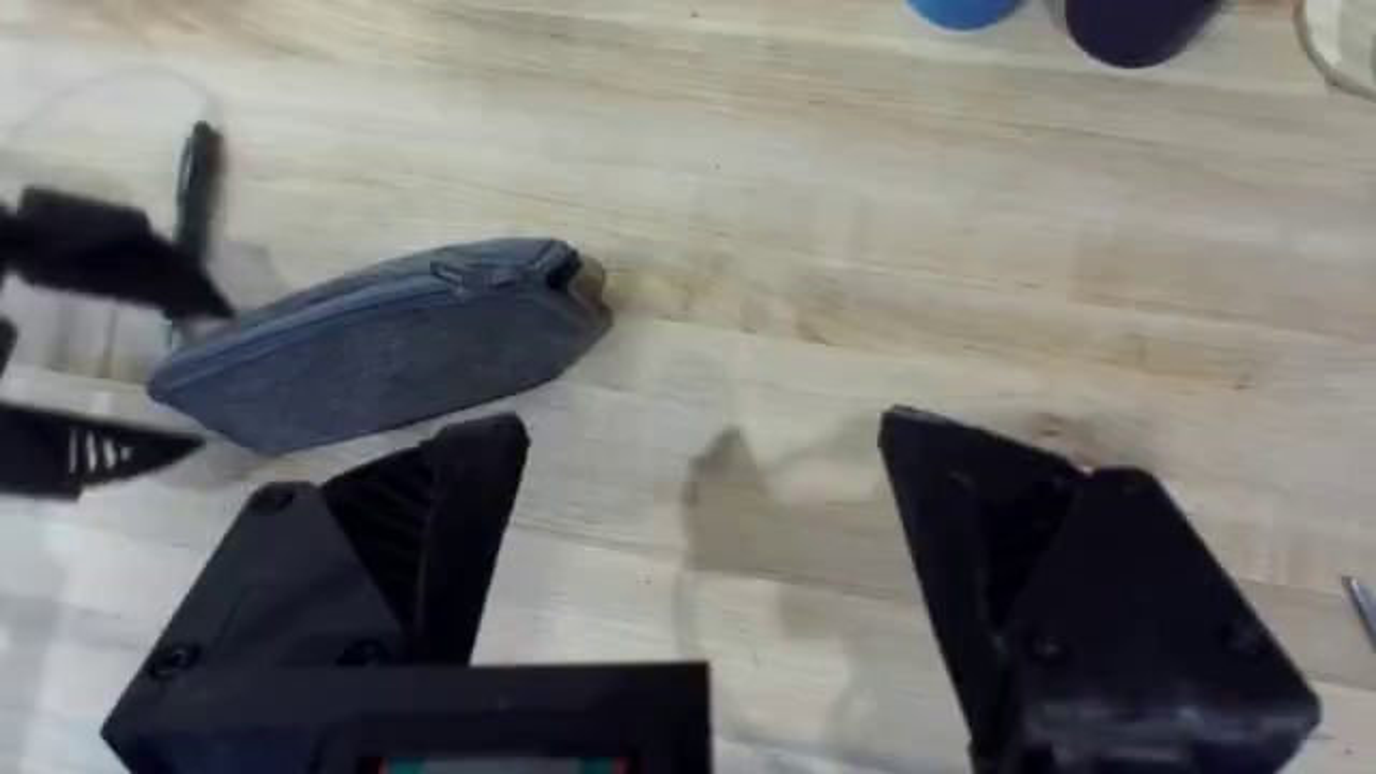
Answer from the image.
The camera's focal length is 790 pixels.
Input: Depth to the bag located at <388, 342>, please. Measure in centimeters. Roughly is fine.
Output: 41
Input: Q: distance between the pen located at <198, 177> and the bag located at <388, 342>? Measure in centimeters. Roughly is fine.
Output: 21
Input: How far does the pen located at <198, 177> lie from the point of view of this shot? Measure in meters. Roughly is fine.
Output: 0.50
